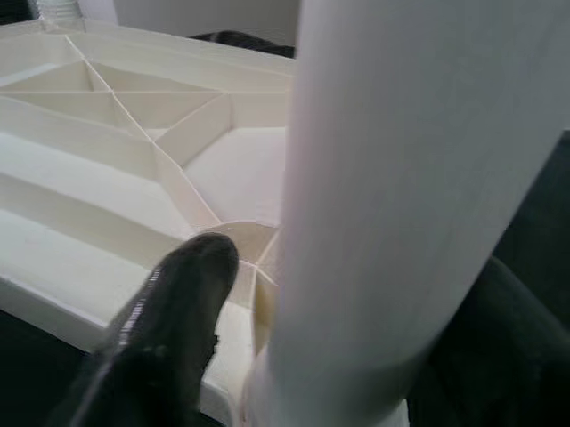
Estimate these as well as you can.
> Estimate the distance between the camera and point x=296, y=296. (in cm) No need to be exact. Tell me briefly.
Close to 6 centimetres.
> Guess how far point x=344, y=333 is from the lens. (in cm) No need to be exact. Tell me briefly.
Its depth is about 6 centimetres.
> Range to point x=501, y=307 (cm)? No need to be exact. Tell me briefly.
Somewhere near 6 centimetres.
> Calculate the distance from point x=344, y=333 to point x=501, y=307. (in cm) No need to be exact. Tell me briefly.
roughly 3 centimetres
> Estimate how far from the lens point x=501, y=313 is. (in cm) No need to be exact. Tell me briefly.
The camera is 6 centimetres from point x=501, y=313.
> Estimate depth: point x=283, y=368. (in cm) No need to be exact. Tell me briefly.
Estimated at 8 centimetres.
